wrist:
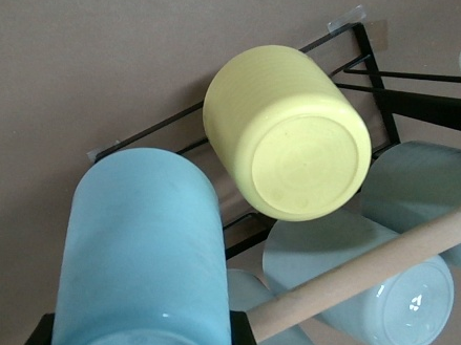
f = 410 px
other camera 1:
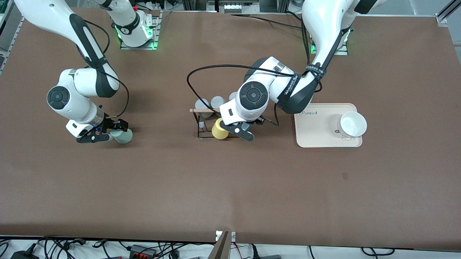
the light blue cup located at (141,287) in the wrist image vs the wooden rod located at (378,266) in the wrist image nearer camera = the light blue cup
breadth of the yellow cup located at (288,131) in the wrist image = 6 cm
